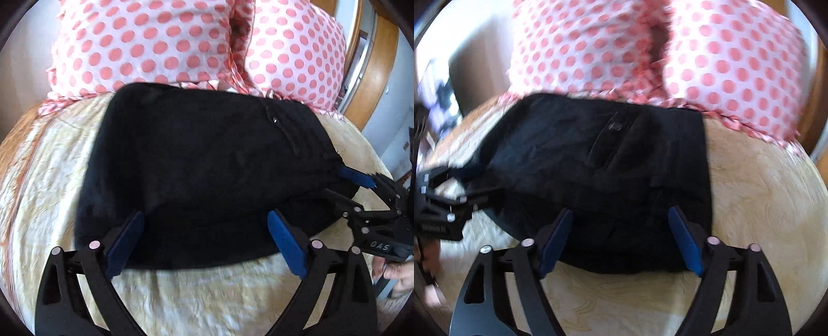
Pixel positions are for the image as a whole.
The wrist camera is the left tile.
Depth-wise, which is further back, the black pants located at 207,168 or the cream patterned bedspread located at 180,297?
black pants
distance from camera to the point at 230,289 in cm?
8
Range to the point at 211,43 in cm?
24
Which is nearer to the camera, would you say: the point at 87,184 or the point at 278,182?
point at 87,184
